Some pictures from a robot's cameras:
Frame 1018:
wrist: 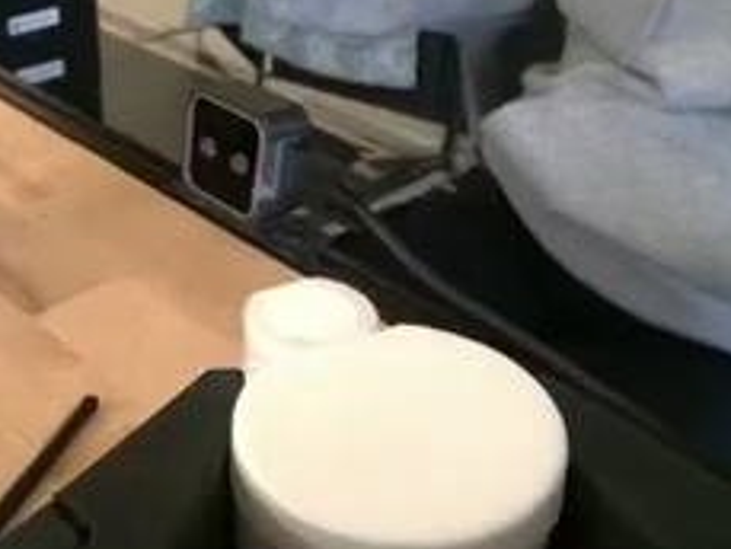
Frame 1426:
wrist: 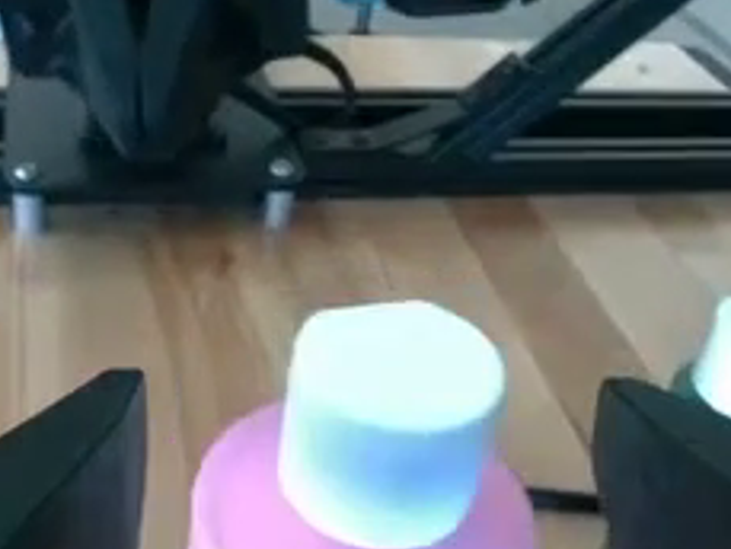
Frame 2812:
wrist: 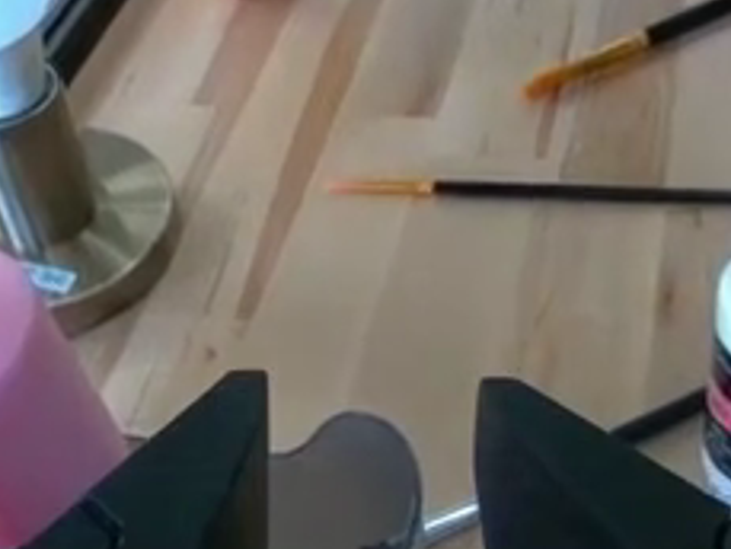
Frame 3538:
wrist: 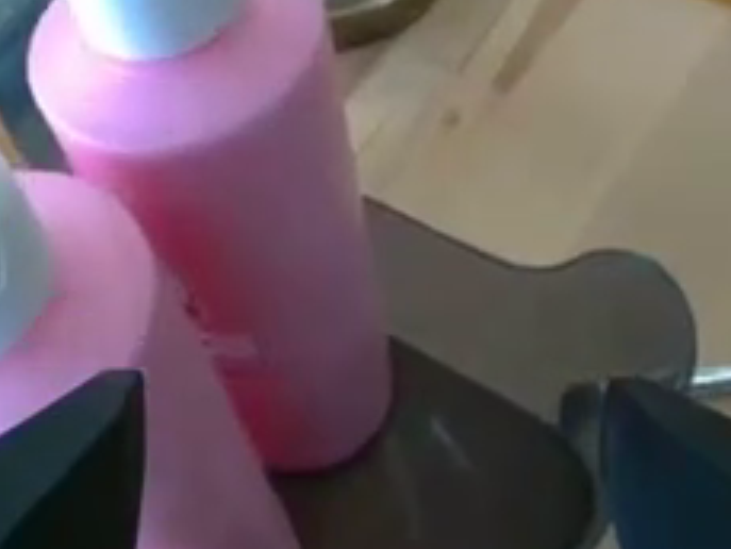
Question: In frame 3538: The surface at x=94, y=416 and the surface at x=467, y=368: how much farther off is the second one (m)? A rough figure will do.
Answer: About 0.19 metres.

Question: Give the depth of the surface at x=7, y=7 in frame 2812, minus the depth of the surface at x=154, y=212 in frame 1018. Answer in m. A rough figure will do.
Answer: -0.13 metres.

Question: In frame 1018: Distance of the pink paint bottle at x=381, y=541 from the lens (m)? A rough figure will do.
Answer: About 0.07 metres.

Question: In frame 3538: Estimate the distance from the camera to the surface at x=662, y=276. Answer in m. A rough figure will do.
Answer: About 0.29 metres.

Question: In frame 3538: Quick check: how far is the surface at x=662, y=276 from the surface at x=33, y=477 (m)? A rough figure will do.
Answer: About 0.23 metres.

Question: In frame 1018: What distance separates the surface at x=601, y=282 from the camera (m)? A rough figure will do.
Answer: About 0.70 metres.

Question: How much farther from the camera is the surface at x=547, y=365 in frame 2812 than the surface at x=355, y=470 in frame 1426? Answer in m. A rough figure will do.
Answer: 0.20 metres.

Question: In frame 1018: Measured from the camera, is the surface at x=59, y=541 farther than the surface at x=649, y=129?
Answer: No.

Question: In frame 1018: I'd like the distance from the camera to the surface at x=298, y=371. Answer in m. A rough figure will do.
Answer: About 0.09 metres.

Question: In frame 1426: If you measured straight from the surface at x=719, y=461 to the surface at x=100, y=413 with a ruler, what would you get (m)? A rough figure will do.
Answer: About 0.05 metres.

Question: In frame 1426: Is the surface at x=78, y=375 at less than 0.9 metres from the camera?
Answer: Yes.

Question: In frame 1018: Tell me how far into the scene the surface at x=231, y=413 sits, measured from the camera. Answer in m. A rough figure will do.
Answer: About 0.09 metres.

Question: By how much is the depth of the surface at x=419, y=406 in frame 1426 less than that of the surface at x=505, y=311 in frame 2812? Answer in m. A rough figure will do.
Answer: 0.22 metres.

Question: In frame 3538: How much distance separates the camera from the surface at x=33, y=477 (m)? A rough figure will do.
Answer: About 0.08 metres.

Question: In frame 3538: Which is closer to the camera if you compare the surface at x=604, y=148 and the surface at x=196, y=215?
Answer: The surface at x=196, y=215.

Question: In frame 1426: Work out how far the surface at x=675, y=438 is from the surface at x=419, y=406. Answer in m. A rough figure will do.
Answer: About 0.04 metres.

